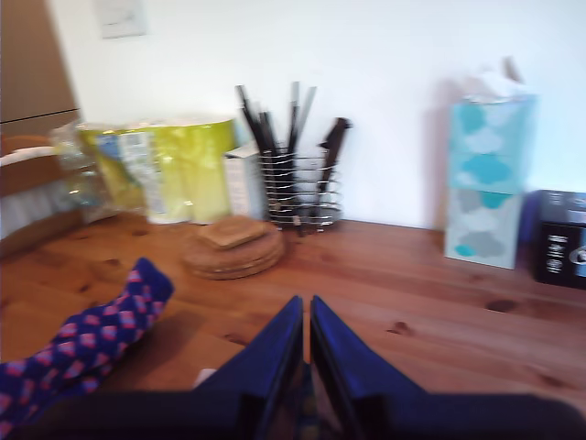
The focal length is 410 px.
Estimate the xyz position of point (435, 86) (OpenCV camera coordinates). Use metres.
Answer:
(0.223, -0.222, 0.682)

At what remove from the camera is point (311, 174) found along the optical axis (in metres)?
0.817

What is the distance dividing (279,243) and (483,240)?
32.8cm

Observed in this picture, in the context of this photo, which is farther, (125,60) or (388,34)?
(125,60)

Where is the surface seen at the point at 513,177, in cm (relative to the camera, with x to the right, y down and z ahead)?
(29.5, -6.2, 57.5)

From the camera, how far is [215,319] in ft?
1.856

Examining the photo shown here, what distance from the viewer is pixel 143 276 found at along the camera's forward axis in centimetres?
53.0

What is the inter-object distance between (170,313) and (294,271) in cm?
19.9

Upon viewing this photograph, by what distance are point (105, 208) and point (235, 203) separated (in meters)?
0.328

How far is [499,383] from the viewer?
425 millimetres

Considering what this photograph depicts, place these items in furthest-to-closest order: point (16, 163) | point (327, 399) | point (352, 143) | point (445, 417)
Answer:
point (16, 163)
point (352, 143)
point (327, 399)
point (445, 417)

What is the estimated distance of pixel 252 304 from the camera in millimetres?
593

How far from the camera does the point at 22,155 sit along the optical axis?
878mm

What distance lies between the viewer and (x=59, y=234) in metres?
0.907

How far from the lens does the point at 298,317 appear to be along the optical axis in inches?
4.47

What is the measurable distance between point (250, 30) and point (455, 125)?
0.435m

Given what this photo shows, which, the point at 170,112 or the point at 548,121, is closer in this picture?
the point at 548,121
